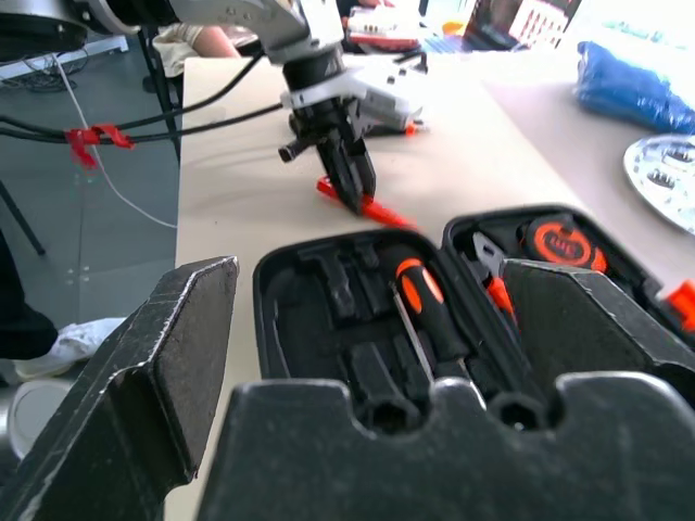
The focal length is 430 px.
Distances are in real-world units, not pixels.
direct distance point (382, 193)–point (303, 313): 0.143 m
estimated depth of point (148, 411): 0.061 m
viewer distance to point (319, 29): 0.298 m
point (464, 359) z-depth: 0.274 m
